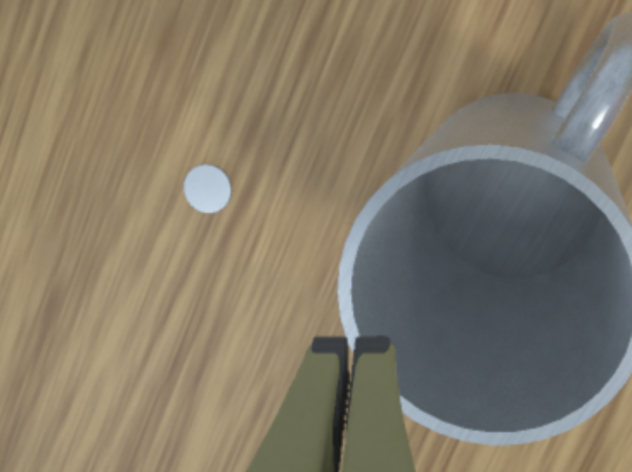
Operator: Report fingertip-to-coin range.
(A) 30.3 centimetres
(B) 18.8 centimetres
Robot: (B) 18.8 centimetres
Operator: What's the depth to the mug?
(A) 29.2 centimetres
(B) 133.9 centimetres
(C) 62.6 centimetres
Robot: (A) 29.2 centimetres
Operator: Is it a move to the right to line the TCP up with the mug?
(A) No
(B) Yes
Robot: (B) Yes
